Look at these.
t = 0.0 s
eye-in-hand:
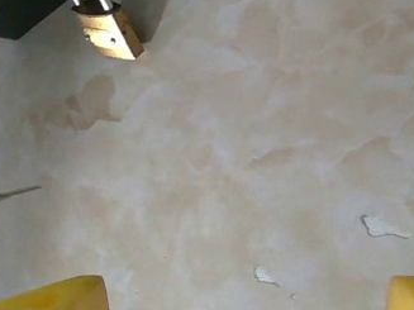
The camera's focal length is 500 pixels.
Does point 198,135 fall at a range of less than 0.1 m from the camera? No
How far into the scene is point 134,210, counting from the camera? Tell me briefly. 0.246 m from the camera.
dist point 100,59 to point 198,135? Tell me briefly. ~0.077 m
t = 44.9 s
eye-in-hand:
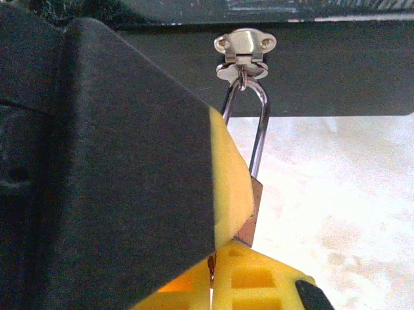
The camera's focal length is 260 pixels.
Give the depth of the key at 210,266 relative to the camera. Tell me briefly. I'd say 0.075 m.
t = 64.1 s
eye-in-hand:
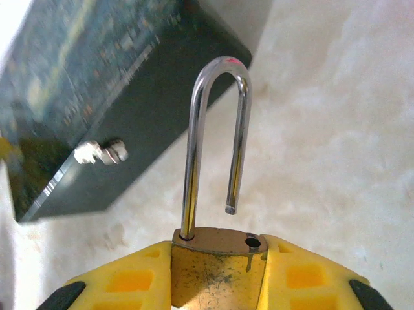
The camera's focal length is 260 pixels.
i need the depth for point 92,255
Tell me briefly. Somewhere near 0.306 m.
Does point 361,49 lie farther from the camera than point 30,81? No
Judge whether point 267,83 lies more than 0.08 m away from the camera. Yes
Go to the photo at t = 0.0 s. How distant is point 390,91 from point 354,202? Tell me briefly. I'd say 0.041 m.
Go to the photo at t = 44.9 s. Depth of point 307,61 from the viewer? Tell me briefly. It's 0.113 m away.
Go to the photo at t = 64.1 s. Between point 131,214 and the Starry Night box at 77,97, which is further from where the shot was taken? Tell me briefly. Point 131,214, it's more distant.
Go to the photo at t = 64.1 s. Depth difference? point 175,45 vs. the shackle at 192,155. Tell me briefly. Just about 0.065 m.
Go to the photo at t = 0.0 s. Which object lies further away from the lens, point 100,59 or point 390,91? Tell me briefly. Point 100,59 is the more distant one.
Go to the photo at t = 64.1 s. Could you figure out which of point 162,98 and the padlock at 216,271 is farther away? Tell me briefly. Point 162,98 is the more distant one.
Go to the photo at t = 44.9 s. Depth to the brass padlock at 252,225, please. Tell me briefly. Somewhere near 0.095 m.
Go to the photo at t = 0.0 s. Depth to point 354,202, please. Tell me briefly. Depth: 0.175 m.
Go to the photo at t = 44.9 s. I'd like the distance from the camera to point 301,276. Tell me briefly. Around 0.066 m.
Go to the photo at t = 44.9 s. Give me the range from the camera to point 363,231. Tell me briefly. The camera is 0.148 m from point 363,231.
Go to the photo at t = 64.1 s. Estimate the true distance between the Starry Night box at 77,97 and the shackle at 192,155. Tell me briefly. Best guess: 0.139 m.
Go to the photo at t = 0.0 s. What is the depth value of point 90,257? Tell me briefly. It's about 0.266 m away.
